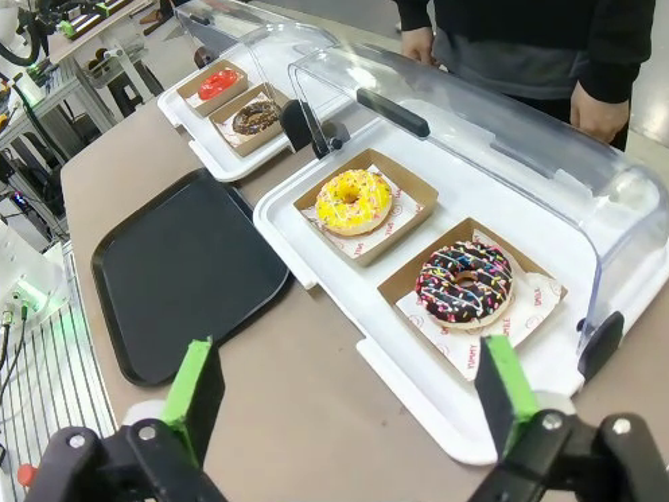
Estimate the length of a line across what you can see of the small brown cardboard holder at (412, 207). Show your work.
True size ~ 13.2 cm
Opposite edges: (325, 240), (407, 169)
Apparent size = sqrt((407 - 325)**2 + (240 - 169)**2) = 108 px
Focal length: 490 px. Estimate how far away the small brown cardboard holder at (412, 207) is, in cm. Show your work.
Distance = focal length * true size / apparent size = 490 * 13.2 / 108 = 59.9 cm
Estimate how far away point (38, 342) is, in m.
0.854
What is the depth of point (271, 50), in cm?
64.8
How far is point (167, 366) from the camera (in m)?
0.545
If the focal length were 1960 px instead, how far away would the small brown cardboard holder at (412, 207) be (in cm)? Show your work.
Distance = focal length * true size / apparent size = 1960 * 13.2 / 108 = 239.6 cm
